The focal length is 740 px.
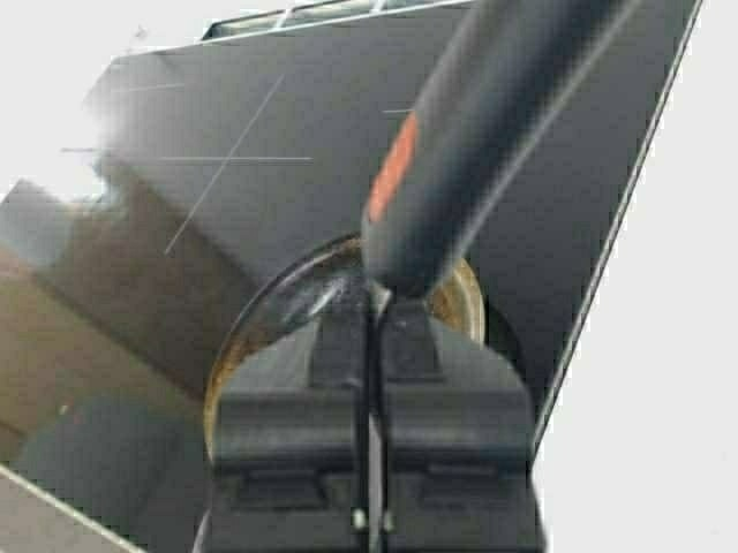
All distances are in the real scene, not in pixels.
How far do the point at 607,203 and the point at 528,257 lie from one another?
6.0 centimetres

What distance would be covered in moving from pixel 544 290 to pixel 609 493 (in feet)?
0.423

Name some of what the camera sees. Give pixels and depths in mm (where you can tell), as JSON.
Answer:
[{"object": "spatula", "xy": [461, 174]}, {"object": "pan", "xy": [260, 318], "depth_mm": 519}]

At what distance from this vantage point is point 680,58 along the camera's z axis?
0.511m

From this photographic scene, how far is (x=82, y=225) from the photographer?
764mm

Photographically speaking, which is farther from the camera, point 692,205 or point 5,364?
point 5,364

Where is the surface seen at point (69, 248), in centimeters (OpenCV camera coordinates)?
(-34.0, -1.5, 74.8)

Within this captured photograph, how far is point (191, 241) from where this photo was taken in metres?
0.652

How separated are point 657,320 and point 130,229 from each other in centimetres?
50.9

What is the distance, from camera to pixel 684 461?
0.358m

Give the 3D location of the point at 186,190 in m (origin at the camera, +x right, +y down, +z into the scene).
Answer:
(-0.209, -0.069, 0.706)

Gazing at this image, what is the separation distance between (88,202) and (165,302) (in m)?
0.240

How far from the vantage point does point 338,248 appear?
52.1 cm

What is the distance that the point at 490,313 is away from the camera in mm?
459

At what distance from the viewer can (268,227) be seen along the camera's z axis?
611 millimetres

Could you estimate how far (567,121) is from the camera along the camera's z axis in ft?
1.721
